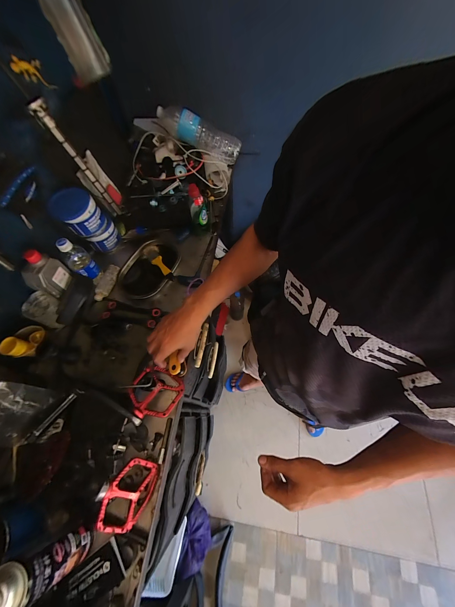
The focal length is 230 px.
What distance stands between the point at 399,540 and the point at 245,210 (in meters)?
1.719

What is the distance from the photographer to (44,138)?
520 millimetres

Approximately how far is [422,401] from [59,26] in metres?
0.681

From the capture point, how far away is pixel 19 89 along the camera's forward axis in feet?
1.558

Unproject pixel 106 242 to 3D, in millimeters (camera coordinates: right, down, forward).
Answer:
(-385, -193, 716)

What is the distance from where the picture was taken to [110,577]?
0.395m

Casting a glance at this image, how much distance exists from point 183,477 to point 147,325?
17.20 inches

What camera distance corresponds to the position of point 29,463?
1.613 feet

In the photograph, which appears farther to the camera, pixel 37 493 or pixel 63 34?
pixel 37 493

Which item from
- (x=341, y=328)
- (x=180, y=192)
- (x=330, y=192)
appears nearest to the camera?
(x=330, y=192)

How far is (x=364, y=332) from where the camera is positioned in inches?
8.16

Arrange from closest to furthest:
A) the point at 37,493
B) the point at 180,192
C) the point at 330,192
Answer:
1. the point at 330,192
2. the point at 37,493
3. the point at 180,192

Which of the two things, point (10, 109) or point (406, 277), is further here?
point (10, 109)

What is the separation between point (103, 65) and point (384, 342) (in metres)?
0.575

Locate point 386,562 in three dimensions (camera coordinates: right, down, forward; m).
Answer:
(0.702, 1.141, 0.995)

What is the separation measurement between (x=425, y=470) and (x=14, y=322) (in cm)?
83.1

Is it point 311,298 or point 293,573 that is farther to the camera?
point 293,573

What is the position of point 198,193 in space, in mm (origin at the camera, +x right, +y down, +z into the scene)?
(-83, -315, 648)

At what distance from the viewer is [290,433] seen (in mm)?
1173

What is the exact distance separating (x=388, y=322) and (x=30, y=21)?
0.791 m

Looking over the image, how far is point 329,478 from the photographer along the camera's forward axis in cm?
34.7

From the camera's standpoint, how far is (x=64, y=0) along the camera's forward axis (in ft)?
1.056

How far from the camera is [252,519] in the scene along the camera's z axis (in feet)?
3.576
